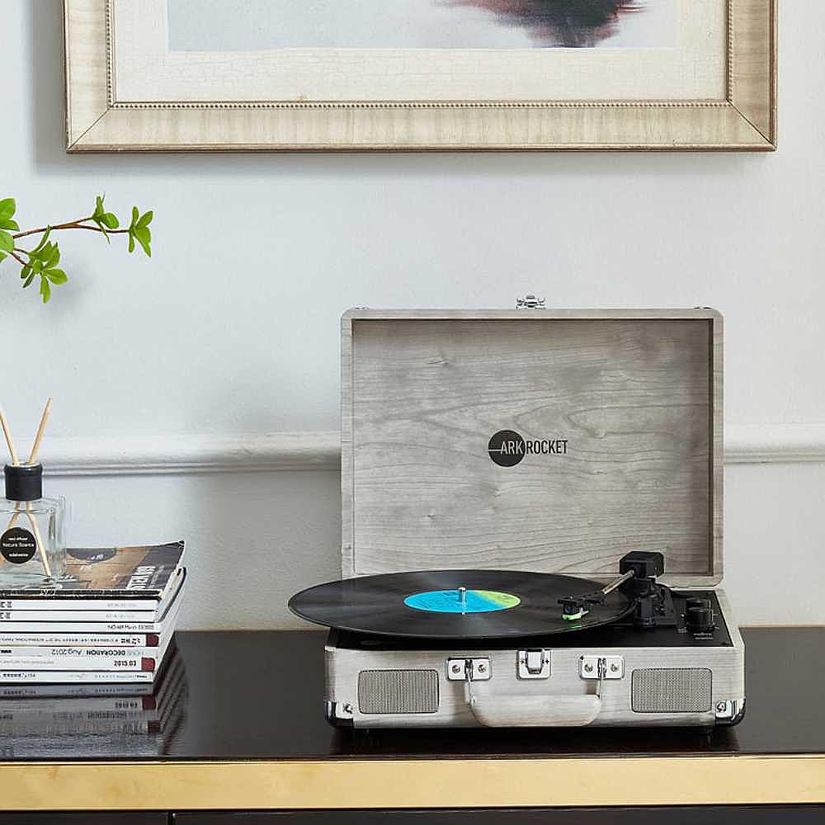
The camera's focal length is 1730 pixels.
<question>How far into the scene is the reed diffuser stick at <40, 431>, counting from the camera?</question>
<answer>~162 centimetres</answer>
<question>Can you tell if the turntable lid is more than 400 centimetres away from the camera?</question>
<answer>no</answer>
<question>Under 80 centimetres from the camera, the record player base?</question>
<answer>no</answer>
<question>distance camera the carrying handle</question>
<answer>~143 centimetres</answer>
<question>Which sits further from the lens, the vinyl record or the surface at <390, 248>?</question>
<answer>the surface at <390, 248></answer>
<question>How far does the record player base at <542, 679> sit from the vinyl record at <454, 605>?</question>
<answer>~12 centimetres</answer>
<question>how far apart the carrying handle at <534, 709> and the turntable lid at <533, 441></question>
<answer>~35 centimetres</answer>
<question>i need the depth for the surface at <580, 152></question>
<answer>~179 centimetres</answer>
